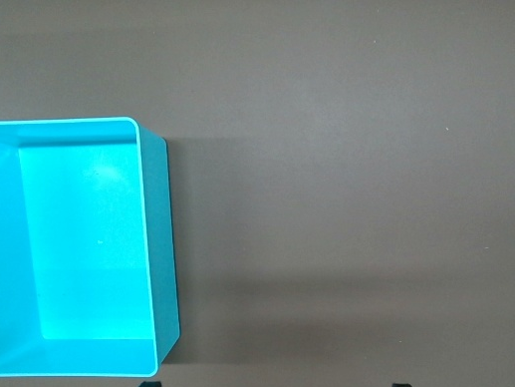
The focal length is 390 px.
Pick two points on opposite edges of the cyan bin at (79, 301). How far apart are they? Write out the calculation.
Actual size ≈ 32.5 cm
Edges: (80, 119), (80, 375)
Size in pixels = 375 - 119 = 256 px
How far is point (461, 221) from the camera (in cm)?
53.8
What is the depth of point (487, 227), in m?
0.54
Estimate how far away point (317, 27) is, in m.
0.51
